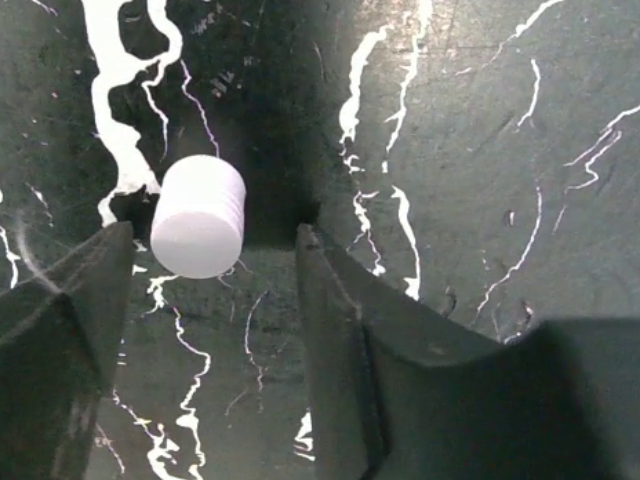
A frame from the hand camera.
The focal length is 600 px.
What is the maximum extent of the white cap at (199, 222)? 2.8cm.
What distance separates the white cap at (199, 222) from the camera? It's 12.5cm away.
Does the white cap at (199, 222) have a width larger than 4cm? No
